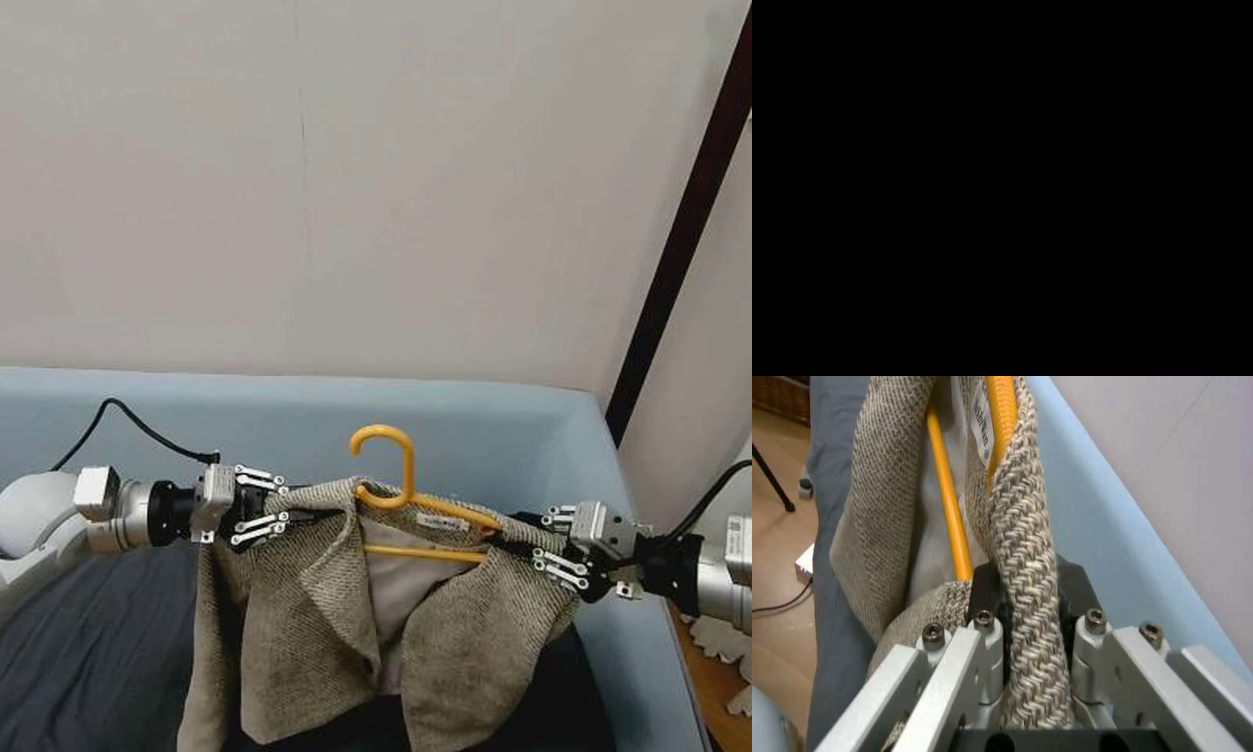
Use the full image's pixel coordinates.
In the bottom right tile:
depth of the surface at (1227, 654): 500 mm
